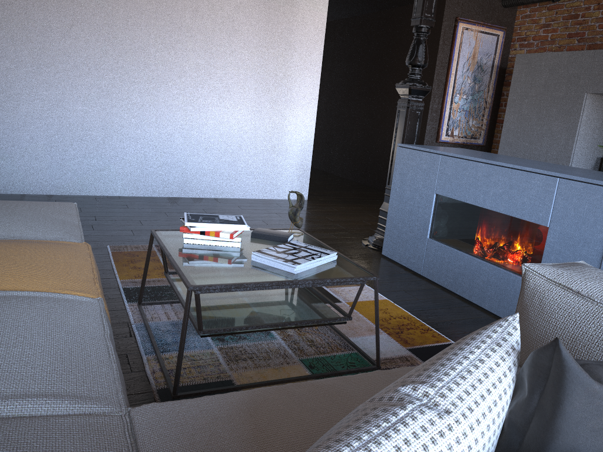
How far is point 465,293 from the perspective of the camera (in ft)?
10.2

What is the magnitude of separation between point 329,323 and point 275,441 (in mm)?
1093

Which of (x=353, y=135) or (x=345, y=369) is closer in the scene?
(x=345, y=369)

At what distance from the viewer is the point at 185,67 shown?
198 inches

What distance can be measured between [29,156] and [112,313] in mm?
2904

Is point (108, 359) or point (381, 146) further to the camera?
point (381, 146)

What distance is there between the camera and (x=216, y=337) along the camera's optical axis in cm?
229

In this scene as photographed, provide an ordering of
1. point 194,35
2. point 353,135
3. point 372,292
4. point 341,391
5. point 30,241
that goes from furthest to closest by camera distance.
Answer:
point 353,135 > point 194,35 > point 372,292 > point 30,241 > point 341,391

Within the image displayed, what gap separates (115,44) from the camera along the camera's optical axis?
15.5ft

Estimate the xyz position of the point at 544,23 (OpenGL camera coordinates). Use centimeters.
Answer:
(286, 243, -615)

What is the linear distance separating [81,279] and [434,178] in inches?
90.6

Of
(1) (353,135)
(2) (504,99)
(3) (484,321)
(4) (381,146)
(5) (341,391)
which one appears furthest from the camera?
(1) (353,135)

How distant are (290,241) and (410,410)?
1724 mm

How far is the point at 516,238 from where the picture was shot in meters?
2.79

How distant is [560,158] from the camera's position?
16.9 ft

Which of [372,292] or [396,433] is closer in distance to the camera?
[396,433]

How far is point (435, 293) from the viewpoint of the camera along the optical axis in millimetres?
3189

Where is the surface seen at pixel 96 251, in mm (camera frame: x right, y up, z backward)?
(-1305, -138, -3331)

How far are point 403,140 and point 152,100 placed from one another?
8.11 feet

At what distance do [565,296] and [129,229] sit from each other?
322cm

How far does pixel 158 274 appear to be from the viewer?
2.99 m

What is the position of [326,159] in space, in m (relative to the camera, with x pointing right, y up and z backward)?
(0.42, 1.17, -8.71)

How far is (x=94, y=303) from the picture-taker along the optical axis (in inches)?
64.4
